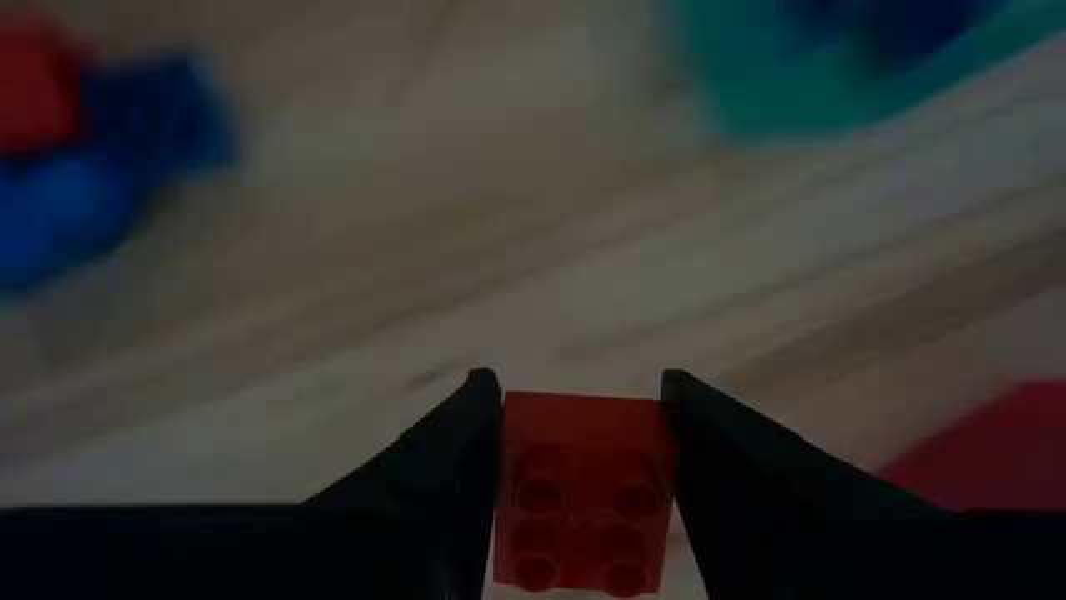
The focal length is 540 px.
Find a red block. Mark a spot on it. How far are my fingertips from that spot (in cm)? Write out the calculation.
Where the fingertips would meet: at (586, 399), depth ≈ 11.0 cm
Red block: at (590, 450), depth ≈ 8.7 cm
Forward = object depth − fingertip depth = 8.7 − 11.0 = -2.3 cm
Right of the fingertips ≈ -0.1 cm
Down from the fingertips ≈ 0.4 cm
Total distance = √(forward² + right² + down²) = √((-2.3)² + (-0.1)² + 0.4²) = 2.3 cm
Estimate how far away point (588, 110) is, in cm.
21.0
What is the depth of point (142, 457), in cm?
19.3
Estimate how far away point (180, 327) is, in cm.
19.1
